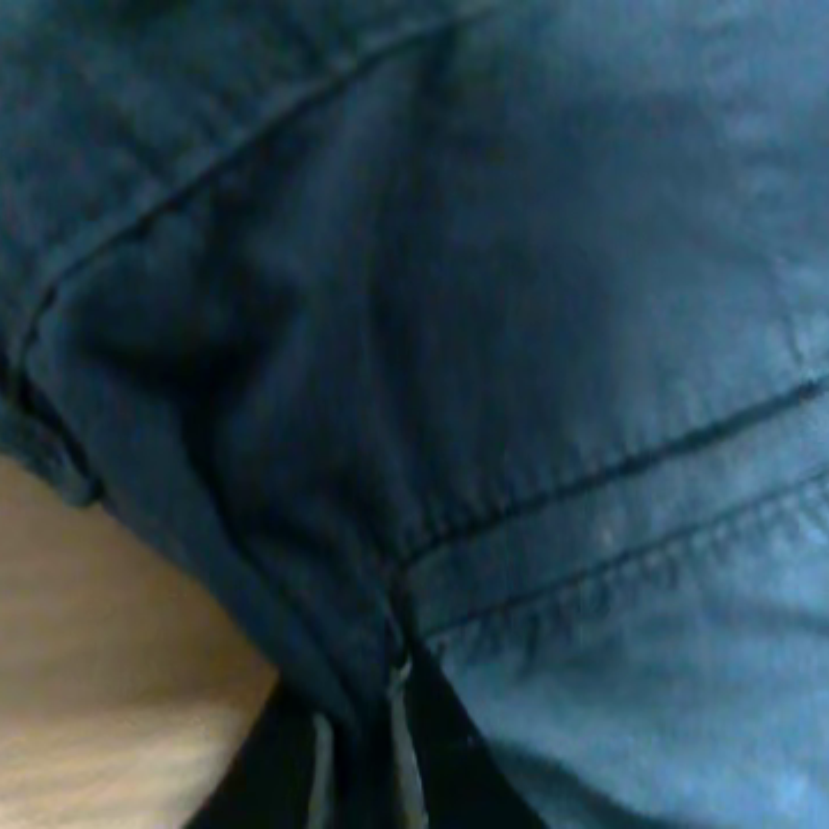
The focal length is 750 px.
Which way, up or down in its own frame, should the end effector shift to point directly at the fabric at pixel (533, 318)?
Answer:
up
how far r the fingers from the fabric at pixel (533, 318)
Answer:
61 mm
